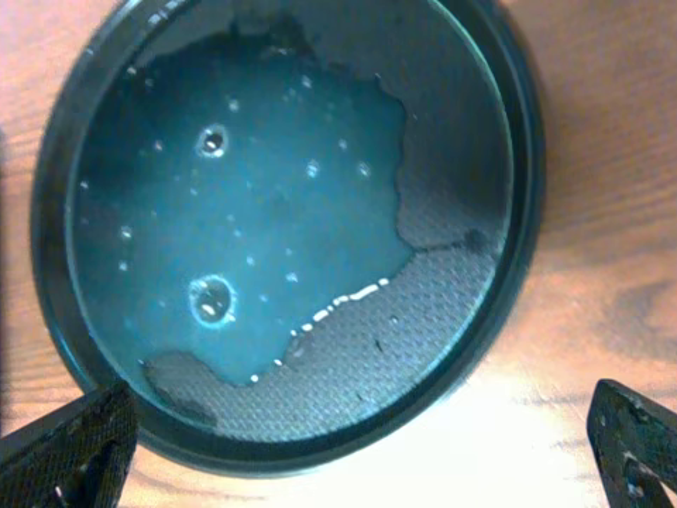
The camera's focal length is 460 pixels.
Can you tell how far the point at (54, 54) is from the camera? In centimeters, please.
Somewhere near 39.2cm.

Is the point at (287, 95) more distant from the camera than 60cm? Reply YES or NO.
NO

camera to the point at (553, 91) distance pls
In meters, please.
I'd estimate 0.254m.

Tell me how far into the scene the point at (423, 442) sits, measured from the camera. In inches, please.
It's 10.0in away.

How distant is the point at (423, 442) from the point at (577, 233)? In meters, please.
I get 0.142m.

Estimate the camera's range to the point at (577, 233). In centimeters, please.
Estimated at 24.0cm.

